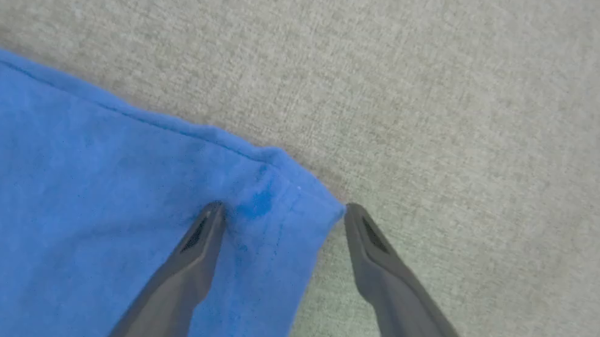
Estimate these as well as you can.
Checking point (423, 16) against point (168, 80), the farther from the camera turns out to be point (423, 16).
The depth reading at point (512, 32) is 13.1 centimeters.
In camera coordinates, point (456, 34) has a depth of 12.4 centimeters.
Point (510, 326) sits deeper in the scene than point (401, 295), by 5.8 centimeters.
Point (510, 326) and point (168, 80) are 17.0 centimeters apart.
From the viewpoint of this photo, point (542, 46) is 13.4 centimeters away.
